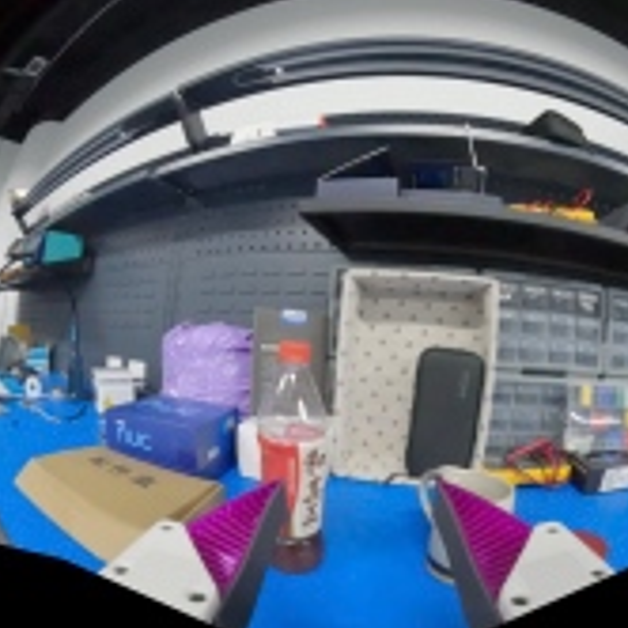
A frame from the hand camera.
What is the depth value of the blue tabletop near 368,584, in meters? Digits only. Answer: 0.232
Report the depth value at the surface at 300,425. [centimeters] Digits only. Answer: 25.4
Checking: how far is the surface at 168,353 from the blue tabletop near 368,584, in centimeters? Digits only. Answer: 60.1
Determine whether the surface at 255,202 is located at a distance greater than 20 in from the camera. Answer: yes
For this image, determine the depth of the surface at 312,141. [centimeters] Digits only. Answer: 66.4
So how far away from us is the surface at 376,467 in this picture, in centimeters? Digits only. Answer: 52.7
